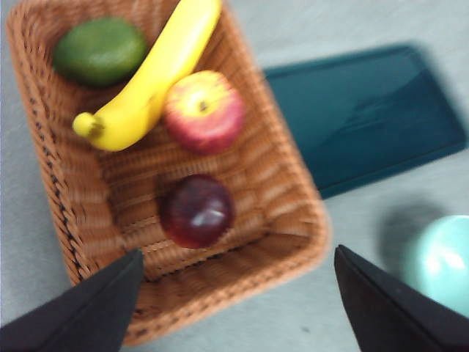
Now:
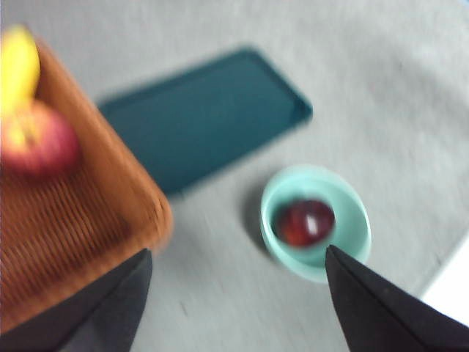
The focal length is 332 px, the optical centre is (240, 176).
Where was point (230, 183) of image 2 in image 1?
[372, 203]
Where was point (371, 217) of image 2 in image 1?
out of view
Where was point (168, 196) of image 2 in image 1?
hidden
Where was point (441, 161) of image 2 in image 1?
out of view
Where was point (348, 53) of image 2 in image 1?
out of view
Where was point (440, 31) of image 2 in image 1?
out of view
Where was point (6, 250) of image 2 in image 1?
[154, 216]
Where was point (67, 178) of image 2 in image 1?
[217, 155]
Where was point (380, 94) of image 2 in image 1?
out of view
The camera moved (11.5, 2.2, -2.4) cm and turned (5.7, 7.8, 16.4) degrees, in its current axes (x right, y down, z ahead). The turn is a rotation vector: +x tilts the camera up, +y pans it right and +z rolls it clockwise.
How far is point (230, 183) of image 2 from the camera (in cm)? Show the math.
Same point in image 1: (372, 203)
Lens distortion: small
With the camera's turn undone = (372, 203) rotated by (-5.7, -7.8, -16.4) degrees = (330, 203)
Disparity in x = 330 - 230 = 100 px
Pixels from centre = 330 - 240 = 90 px
Depth = (focal length · move right - pixels from centre · move ahead) / disparity = (332 · 11.5 - 90 · (-2.4)) / 100 = (3818 - (-216)) / 100 = 4034 / 100 = 40.3 cm
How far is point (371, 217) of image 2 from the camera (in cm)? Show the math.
Same point in image 1: out of view, so can't triangulate
Depth by eye ≈ 43.2 cm
